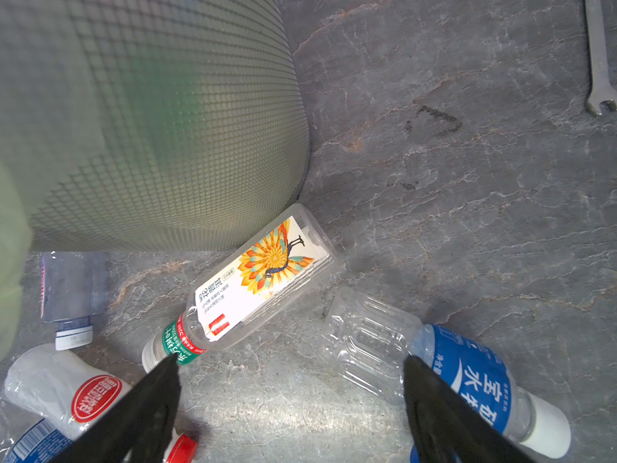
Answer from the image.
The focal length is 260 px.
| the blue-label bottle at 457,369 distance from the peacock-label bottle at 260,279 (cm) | 14.6 |
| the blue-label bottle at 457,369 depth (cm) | 18.1 |
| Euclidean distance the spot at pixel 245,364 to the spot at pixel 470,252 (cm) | 23.6 |
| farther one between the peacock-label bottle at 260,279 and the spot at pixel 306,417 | spot at pixel 306,417 |
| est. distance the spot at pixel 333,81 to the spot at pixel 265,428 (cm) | 34.3 |
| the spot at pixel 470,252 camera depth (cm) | 24.2 |
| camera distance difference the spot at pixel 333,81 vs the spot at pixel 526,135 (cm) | 4.1 |
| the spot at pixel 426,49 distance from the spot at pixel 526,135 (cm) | 12.3 |
